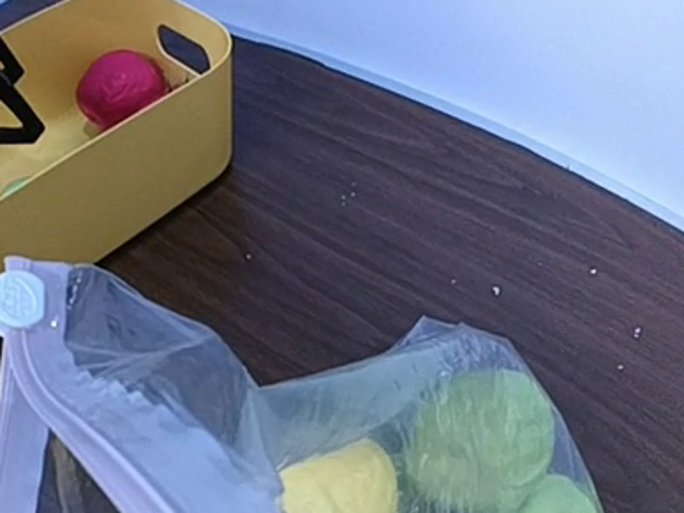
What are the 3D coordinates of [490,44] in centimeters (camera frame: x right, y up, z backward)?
(13.5, 18.9, -50.4)

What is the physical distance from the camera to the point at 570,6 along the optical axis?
17.25 inches

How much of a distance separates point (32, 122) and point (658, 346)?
1.502 feet

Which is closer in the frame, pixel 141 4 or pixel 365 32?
pixel 141 4

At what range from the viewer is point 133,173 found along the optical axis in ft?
1.258

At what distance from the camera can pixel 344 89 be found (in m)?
0.566

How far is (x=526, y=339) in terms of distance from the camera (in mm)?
400

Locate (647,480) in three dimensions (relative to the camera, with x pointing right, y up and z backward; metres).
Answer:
(0.203, -0.138, -0.336)

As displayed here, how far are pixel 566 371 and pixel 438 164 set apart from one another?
207 mm

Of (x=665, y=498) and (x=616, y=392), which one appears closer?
(x=665, y=498)

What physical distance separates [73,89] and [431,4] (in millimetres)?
339

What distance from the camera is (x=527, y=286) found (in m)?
0.427

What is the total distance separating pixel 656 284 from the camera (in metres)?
0.434

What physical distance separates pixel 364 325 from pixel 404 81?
0.953ft

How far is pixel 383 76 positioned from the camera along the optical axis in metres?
0.587

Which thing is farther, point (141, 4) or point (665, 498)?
point (141, 4)

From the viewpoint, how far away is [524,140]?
53.0cm
